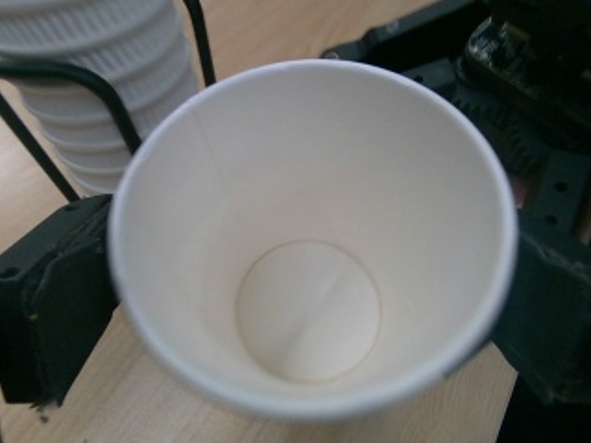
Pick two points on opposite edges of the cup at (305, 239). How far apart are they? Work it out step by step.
Actual size: about 7.9 cm
Edges: (109, 239), (516, 239)
Size in pixels = 516 - 109 = 407 px
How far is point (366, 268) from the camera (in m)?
0.121
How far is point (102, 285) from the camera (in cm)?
8.4
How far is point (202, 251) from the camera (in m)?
0.108
